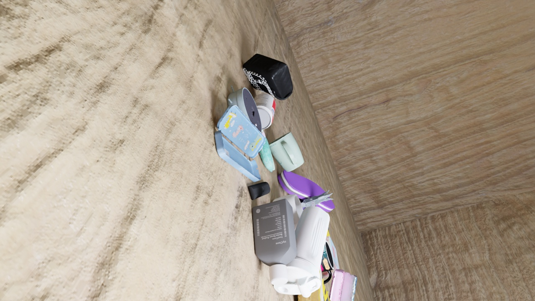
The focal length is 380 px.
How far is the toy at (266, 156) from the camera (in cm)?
107.7
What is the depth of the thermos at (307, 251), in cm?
89.8
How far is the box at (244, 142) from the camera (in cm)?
86.7
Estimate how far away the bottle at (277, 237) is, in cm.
81.6
